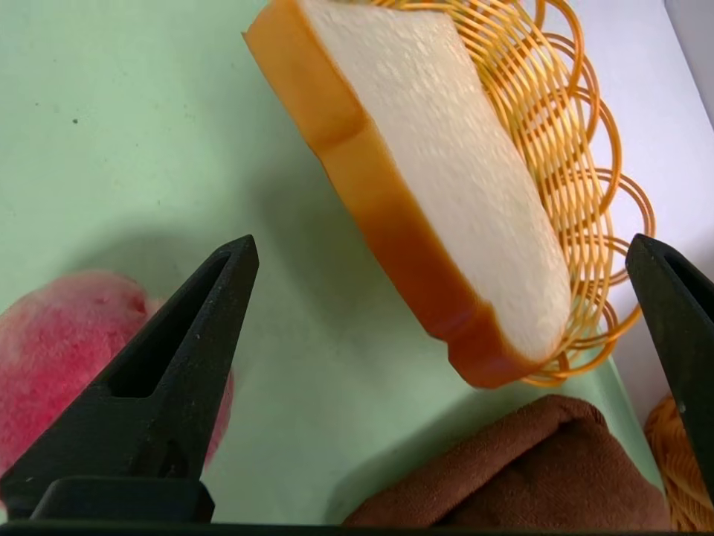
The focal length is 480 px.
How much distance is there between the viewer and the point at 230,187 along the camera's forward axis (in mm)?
206

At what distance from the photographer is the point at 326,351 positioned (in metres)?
0.21

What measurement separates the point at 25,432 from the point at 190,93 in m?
0.14

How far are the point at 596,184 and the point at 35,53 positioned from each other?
231mm

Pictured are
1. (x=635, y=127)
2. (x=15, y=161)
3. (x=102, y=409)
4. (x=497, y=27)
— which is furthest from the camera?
(x=635, y=127)

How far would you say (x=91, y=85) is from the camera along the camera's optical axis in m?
0.20

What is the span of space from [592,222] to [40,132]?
22.5cm

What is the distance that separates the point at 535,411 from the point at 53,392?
17.2 cm

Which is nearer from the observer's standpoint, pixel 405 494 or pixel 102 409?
pixel 102 409

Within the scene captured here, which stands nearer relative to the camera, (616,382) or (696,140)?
(616,382)

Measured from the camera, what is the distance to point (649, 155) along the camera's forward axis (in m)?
0.28

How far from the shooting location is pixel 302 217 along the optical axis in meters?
0.21

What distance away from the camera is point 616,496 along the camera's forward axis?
0.18m

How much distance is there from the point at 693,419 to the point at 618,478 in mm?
121

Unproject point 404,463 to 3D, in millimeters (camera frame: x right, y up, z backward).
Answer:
(22, -88, -215)

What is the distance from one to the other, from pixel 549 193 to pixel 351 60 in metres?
0.13

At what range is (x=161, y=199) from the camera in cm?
19.8

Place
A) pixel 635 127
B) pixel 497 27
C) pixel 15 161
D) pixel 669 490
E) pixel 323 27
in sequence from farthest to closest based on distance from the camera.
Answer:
pixel 635 127 → pixel 669 490 → pixel 497 27 → pixel 15 161 → pixel 323 27

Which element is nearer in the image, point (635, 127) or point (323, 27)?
point (323, 27)

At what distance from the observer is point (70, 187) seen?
0.19 meters

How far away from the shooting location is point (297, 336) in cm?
20.7

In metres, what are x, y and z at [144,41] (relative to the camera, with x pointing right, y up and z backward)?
(-0.085, 0.092, -0.202)

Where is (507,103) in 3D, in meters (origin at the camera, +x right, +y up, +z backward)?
(0.071, 0.077, -0.221)
